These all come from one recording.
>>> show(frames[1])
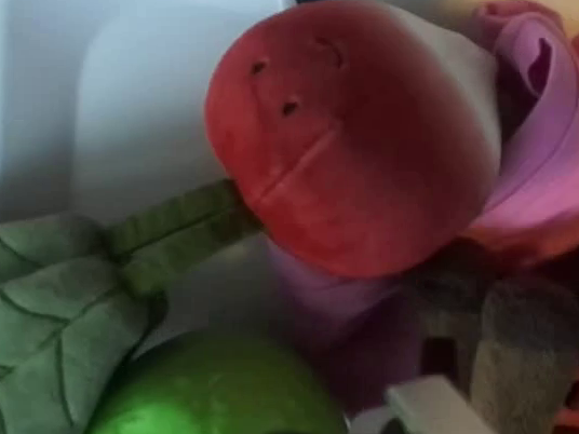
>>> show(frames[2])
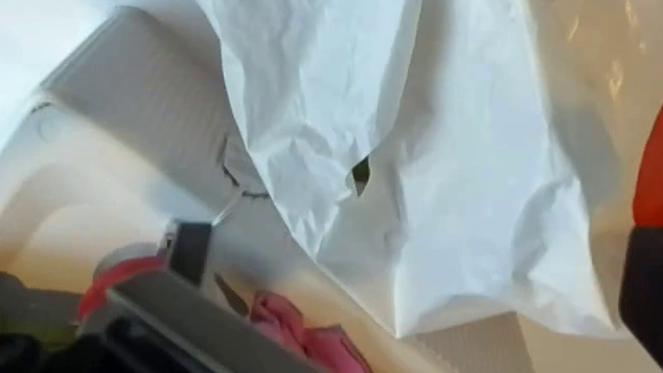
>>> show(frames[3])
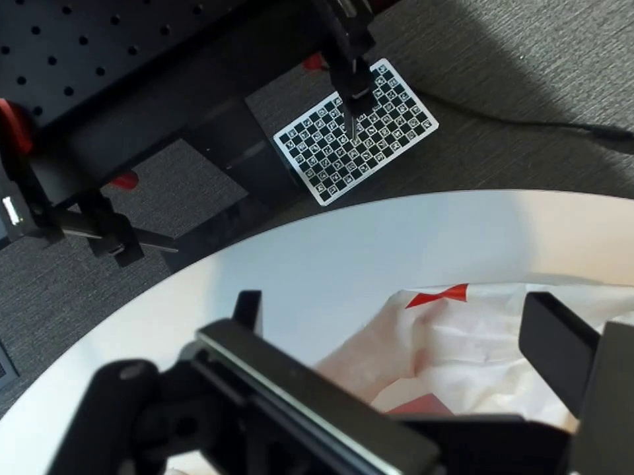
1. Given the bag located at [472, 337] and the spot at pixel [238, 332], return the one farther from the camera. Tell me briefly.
the bag located at [472, 337]
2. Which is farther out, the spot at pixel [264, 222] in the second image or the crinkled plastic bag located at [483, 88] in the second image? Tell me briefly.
The spot at pixel [264, 222] in the second image is deeper.
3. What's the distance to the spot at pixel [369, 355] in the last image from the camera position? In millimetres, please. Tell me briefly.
I'd estimate 315 millimeters.
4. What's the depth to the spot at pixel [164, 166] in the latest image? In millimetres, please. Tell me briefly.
I'd say 1187 millimeters.
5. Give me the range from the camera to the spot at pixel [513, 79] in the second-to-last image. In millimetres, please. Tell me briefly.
Roughly 265 millimeters from the viewpoint.
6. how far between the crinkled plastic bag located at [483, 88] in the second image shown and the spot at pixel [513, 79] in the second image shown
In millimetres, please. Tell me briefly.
I get 14 millimeters.
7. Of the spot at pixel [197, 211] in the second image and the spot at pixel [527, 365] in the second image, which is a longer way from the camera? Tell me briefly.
The spot at pixel [527, 365] in the second image is deeper.
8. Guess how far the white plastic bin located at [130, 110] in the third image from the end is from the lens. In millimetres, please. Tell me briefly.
Close to 258 millimeters.
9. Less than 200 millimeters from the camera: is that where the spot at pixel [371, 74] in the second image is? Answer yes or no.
No
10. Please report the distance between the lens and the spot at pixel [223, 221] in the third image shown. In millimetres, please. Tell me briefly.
About 1124 millimeters.
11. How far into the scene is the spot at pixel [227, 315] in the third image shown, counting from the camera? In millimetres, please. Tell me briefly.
Maybe 376 millimeters.
